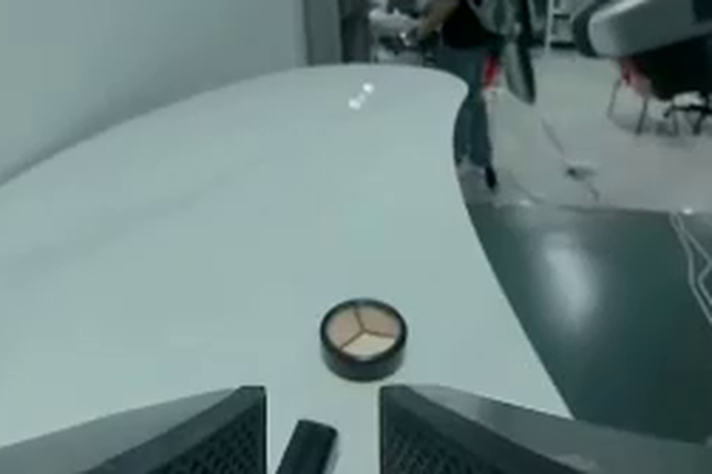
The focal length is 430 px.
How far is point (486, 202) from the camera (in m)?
1.756
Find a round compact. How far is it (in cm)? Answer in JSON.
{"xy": [367, 336], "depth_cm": 22.6}
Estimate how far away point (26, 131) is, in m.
0.516
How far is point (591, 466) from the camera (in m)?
0.057
